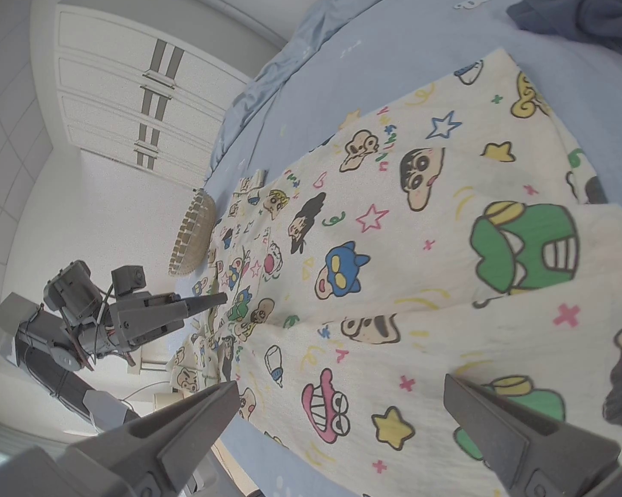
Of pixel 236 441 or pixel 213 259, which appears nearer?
pixel 236 441

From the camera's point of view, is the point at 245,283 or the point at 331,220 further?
the point at 245,283

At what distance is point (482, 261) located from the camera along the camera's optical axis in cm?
8.3

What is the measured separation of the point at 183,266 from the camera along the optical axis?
1.807 feet

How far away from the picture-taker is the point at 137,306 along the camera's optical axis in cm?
20.6

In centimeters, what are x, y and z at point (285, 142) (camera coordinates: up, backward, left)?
(18.8, -38.1, 4.7)

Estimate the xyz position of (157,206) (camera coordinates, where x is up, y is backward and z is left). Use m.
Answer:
(0.582, -2.625, 2.004)

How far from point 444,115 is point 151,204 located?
3298mm

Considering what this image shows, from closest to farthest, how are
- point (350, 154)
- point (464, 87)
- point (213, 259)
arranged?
point (464, 87), point (350, 154), point (213, 259)

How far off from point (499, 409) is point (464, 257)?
0.230ft

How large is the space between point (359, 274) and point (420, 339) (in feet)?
0.211

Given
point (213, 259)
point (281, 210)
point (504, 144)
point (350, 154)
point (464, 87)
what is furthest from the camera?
point (213, 259)

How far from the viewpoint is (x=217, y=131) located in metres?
1.542

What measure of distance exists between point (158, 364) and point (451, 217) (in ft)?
12.587

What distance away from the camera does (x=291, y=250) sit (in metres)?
0.236

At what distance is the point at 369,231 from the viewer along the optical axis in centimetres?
16.0

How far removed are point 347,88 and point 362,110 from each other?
8.3 centimetres

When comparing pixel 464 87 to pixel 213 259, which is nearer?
pixel 464 87

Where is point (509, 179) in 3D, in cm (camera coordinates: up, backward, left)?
(3.8, -8.3, -9.7)

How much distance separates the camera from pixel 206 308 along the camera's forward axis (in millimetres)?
278

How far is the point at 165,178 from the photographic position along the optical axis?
7.069 ft

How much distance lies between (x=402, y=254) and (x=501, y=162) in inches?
3.22

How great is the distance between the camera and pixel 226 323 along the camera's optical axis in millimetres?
268
